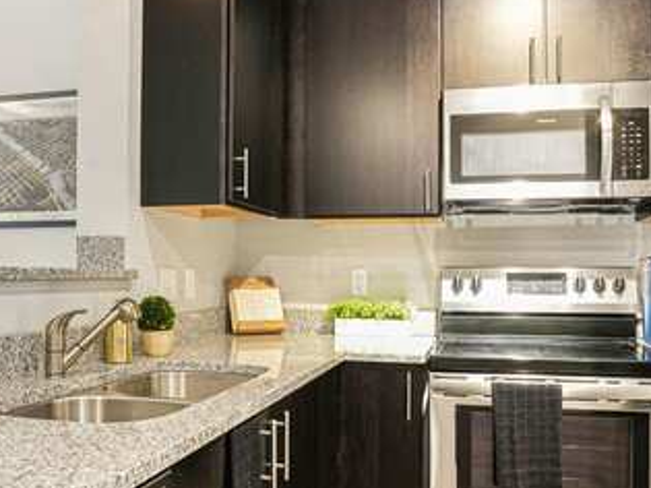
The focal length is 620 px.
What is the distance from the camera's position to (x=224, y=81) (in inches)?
82.4

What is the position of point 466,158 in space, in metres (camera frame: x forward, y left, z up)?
(2.29, -0.52, 0.31)

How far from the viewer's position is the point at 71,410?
1507mm

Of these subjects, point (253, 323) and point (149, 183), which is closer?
point (149, 183)

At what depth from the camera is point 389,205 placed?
2422mm

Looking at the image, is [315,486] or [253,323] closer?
[315,486]

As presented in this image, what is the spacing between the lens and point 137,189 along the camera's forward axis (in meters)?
2.15

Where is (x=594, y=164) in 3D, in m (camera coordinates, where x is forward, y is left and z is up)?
(2.19, -0.96, 0.28)

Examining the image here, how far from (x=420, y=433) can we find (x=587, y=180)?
1069 mm

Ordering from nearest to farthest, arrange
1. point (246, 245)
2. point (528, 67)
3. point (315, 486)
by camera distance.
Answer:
point (315, 486) → point (528, 67) → point (246, 245)

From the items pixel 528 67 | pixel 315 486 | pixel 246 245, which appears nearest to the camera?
pixel 315 486

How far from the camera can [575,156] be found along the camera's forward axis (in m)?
2.20

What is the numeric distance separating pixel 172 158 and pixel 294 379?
936mm

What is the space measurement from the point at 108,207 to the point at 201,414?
3.65 ft

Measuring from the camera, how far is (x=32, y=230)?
101 inches

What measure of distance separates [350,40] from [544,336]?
140cm

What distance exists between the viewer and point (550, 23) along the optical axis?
2.31 metres

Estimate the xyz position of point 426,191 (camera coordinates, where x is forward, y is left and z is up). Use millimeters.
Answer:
(2384, -393, 200)

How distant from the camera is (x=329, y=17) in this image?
251 centimetres

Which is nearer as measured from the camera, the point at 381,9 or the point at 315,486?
the point at 315,486

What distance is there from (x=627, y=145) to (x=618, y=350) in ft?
2.37

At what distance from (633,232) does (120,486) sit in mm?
2293

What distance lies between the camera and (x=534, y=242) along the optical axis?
8.42 ft
